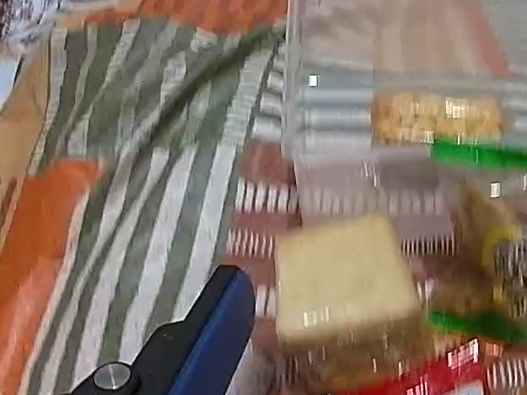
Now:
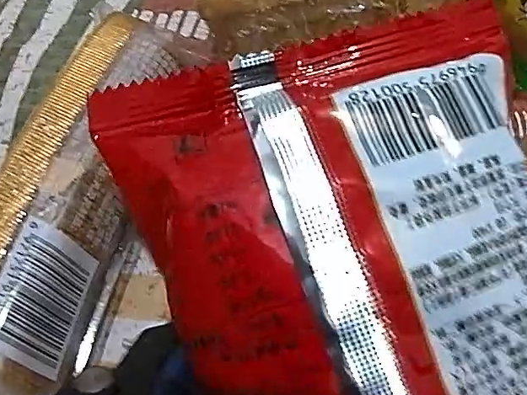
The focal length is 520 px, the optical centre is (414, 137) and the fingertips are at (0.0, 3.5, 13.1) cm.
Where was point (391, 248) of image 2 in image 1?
out of view
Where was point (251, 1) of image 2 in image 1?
[319, 340]
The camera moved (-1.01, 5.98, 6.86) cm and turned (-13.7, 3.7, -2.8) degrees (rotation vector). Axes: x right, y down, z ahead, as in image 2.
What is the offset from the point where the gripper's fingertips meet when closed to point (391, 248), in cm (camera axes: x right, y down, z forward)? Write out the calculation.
In image 1: out of view, so can't triangulate
Depth by eye ≈ 8.2 cm
Right of the camera = (x − centre x) × depth / focal length = (391 − 414) × 8.2 / 520 = -0.4 cm
Down from the camera = (y − centre y) × depth / focal length = (248 − 137) × 8.2 / 520 = 1.8 cm
From the fingertips = (right, down, depth) − fingertips = (-0.4, 1.8, 8.2) − (0.0, 3.5, 13.1) = (-0.4, -1.7, -4.9) cm
Between the fingers? no
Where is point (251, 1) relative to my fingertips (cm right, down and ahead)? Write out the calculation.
In image 1: (319, 340)
Lens distortion: too large to triangulate
Depth by eye ≈ 11.6 cm
Right of the camera ≈ -3.9 cm
Down from the camera ≈ -3.2 cm
From the fingertips = (right, down, depth) − fingertips = (-3.9, -3.2, 11.6) − (0.0, 3.5, 13.1) = (-3.9, -6.7, -1.5) cm
Between the fingers? no
